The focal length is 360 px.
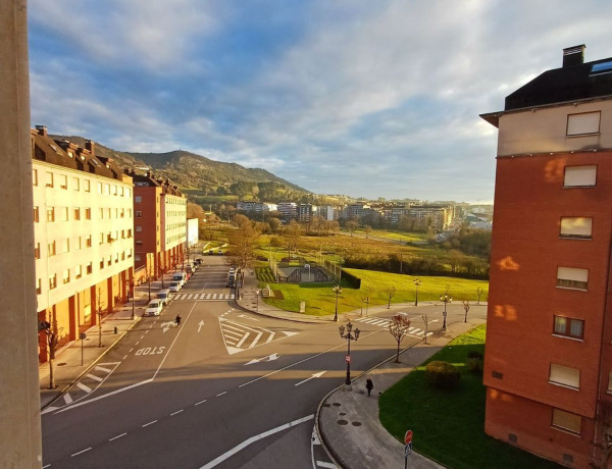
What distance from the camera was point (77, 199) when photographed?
2925 centimetres

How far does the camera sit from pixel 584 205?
13766 millimetres

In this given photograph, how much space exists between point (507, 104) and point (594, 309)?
898 centimetres

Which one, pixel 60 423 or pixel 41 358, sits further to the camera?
pixel 41 358

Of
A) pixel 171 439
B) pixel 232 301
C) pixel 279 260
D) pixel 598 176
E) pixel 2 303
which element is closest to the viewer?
pixel 2 303

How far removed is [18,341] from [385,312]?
138 feet

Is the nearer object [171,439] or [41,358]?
[171,439]

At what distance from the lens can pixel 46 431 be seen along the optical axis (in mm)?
16531

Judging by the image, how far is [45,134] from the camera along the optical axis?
30500 millimetres

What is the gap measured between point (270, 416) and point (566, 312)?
14211 millimetres

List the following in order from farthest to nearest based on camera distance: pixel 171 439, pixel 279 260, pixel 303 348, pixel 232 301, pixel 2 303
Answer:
pixel 279 260, pixel 232 301, pixel 303 348, pixel 171 439, pixel 2 303

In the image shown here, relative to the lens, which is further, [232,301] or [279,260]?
[279,260]

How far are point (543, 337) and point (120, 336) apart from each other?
30.3 m

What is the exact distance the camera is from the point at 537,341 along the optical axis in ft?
49.2

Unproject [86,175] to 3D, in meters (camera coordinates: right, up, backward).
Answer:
(-18.97, 5.06, -31.00)

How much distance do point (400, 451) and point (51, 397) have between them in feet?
61.4

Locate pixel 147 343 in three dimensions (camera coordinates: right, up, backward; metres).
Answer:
(-12.96, -8.88, -29.36)

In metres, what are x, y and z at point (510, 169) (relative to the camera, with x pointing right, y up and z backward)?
(8.83, 2.80, -15.50)

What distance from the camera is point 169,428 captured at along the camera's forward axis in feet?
55.4

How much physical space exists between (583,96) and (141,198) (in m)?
54.5

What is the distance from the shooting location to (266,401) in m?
19.9

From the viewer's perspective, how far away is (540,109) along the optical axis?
575 inches

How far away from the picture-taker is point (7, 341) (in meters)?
4.76
